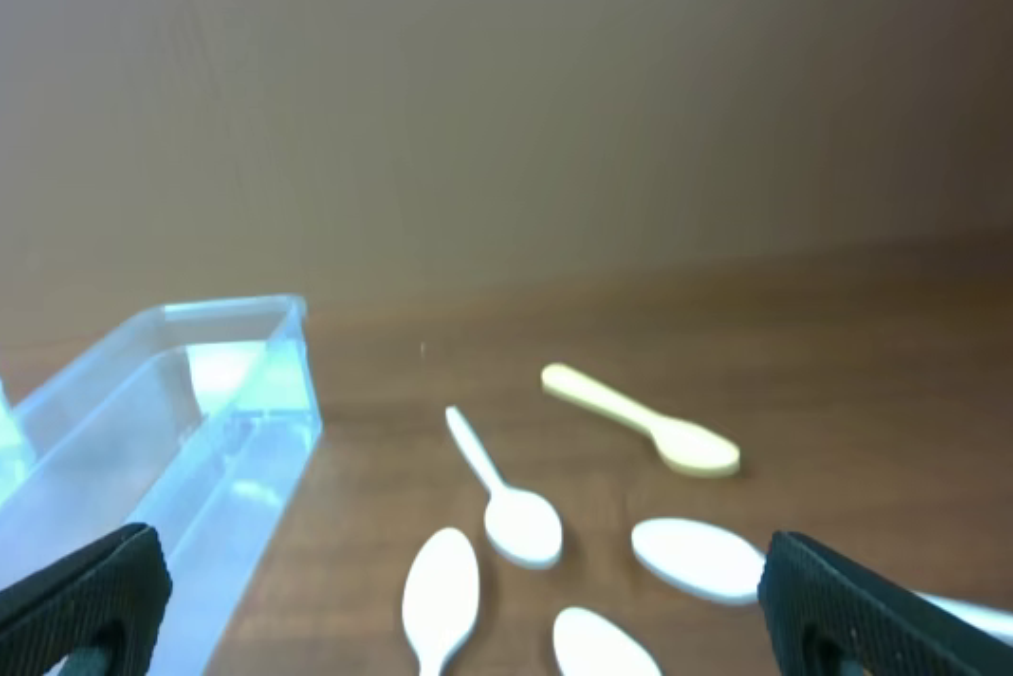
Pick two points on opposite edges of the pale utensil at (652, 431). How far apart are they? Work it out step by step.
Actual size ≈ 14.9 cm
Endpoints: (543, 382), (737, 470)
Size in the image = √((737 − 543)² + (470 − 382)²) = 213 px
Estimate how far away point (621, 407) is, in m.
0.42
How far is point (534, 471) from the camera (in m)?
0.38
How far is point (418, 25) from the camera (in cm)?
51.4
